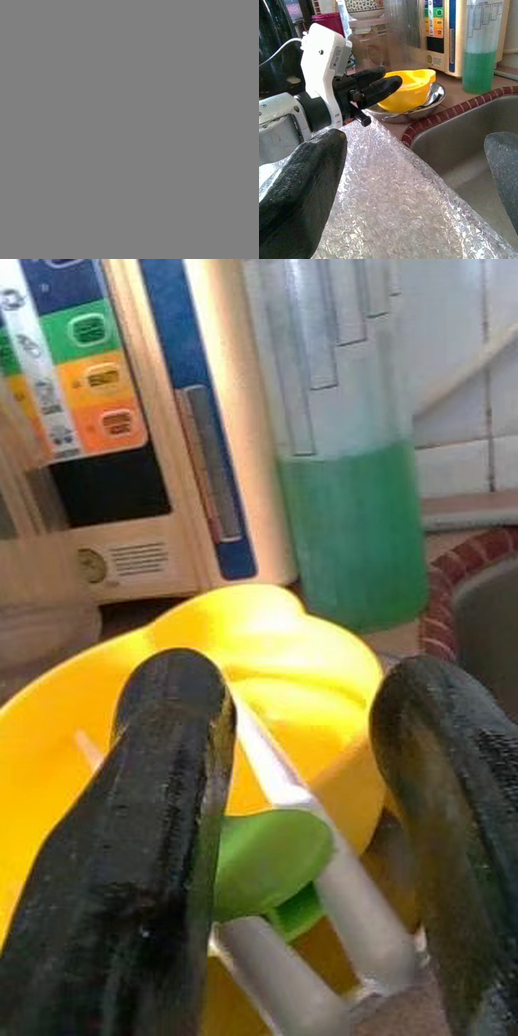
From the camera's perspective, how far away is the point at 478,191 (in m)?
0.41

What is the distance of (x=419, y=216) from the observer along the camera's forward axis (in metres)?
0.20

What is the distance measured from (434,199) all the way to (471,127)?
0.26 metres

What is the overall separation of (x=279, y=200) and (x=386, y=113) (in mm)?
313

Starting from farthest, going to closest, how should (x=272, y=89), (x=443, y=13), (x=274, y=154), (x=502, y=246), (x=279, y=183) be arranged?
(x=272, y=89) > (x=443, y=13) > (x=274, y=154) > (x=502, y=246) > (x=279, y=183)

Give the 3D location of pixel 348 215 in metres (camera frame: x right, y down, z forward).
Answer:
(-0.038, 0.083, 0.211)

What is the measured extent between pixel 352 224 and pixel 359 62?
44.6 cm

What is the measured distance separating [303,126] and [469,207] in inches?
7.36

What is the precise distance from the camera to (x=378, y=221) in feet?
0.66

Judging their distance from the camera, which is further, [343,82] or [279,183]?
[343,82]

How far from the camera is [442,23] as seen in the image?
1.458 ft

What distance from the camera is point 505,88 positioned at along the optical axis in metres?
0.43

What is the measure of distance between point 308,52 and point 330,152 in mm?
196

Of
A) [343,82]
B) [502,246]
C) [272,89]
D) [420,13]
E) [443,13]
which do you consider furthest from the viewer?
[272,89]

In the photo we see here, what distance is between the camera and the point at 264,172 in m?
0.29

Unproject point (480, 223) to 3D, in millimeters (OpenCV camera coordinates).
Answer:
(77, 80, 179)

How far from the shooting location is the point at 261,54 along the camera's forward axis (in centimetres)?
49.0

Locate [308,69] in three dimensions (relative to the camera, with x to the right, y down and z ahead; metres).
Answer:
(-0.089, -0.067, 0.245)

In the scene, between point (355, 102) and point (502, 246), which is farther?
point (355, 102)

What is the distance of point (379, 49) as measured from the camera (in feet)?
1.73

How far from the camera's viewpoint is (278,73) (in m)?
0.51

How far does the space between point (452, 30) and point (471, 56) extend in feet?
0.24

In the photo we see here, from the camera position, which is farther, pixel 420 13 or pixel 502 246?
pixel 420 13
